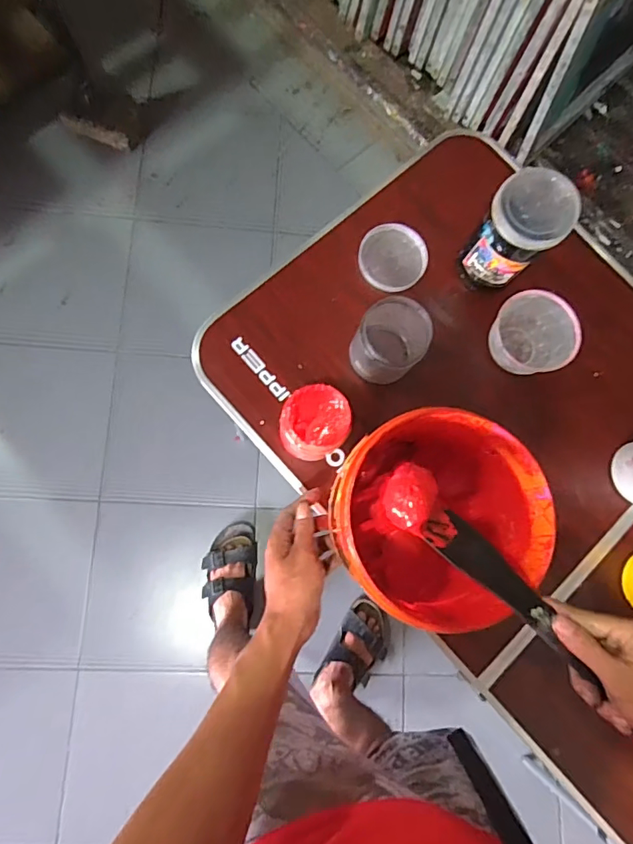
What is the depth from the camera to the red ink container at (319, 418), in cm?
63.6
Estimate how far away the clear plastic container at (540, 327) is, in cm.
71.0
